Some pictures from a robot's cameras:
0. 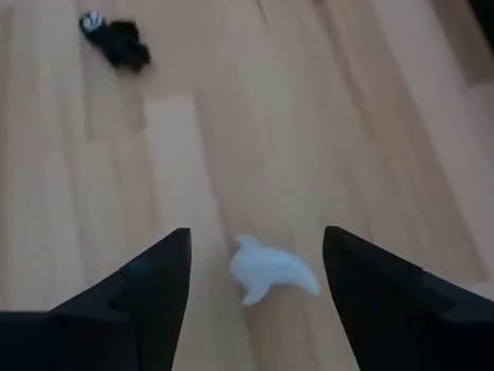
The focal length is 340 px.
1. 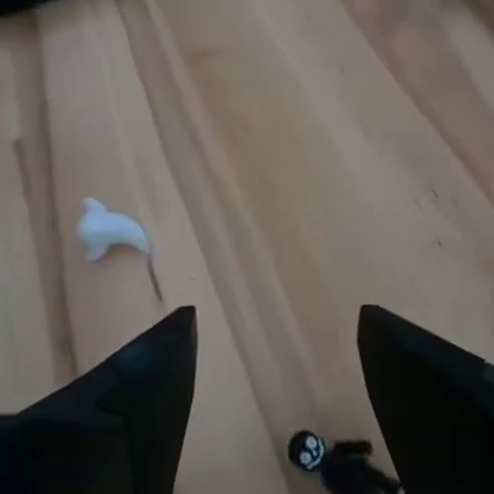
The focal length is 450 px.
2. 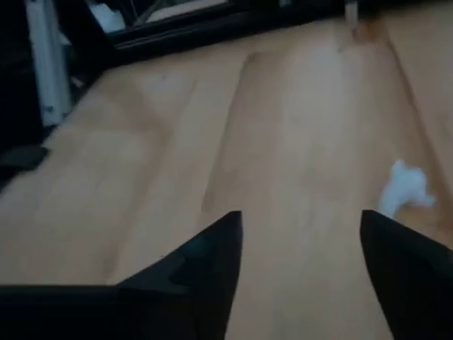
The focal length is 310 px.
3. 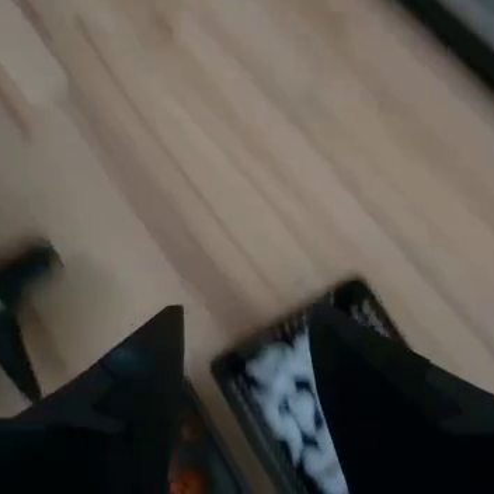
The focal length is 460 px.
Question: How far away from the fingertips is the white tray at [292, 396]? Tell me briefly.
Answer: 21.0 centimeters away.

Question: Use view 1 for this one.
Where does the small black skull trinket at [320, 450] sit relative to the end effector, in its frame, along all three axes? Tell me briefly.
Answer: The fingertips need to go 1.8 centimeters to the right, 5.6 centimeters down and 1.6 centimeters forward.

